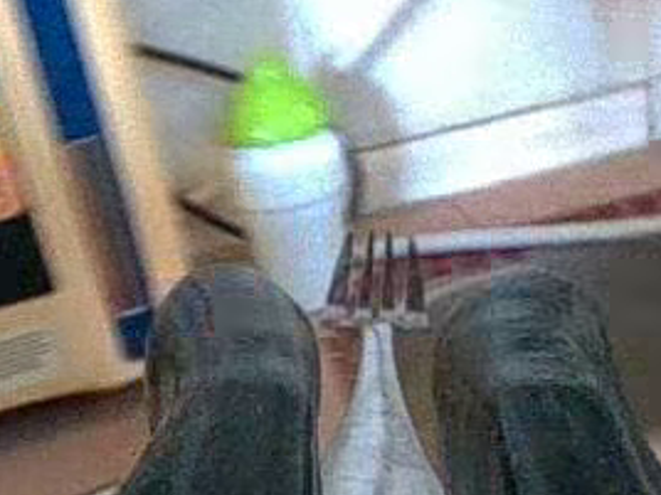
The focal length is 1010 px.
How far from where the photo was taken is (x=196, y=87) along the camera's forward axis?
0.495 m

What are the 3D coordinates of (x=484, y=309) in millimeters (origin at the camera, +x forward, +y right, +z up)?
(97, 15, -6)

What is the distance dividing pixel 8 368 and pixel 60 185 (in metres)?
0.071

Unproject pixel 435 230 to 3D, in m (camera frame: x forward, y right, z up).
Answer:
(0.513, 0.053, 0.008)

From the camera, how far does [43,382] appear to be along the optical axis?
0.360 metres

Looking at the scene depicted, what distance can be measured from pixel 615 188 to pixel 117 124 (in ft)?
0.956

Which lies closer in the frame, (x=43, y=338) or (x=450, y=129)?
(x=43, y=338)

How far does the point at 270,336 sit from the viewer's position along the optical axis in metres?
0.090

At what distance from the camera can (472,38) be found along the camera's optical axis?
0.533 metres

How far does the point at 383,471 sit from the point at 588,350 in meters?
0.026

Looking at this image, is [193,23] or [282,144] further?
[193,23]

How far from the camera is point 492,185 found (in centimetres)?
55.4

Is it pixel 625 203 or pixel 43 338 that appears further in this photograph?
pixel 625 203

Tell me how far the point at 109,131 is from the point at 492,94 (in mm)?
265

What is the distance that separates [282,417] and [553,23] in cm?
50.1

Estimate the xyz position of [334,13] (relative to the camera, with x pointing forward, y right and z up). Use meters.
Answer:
(0.509, 0.001, 0.118)

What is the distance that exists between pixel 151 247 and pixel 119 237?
0.013 meters

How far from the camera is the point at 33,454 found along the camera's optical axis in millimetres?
367

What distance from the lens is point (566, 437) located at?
0.229 feet

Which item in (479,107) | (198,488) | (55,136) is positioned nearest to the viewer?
(198,488)

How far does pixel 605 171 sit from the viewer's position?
552 millimetres

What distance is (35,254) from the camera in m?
0.344

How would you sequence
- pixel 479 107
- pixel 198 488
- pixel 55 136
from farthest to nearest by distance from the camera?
pixel 479 107, pixel 55 136, pixel 198 488
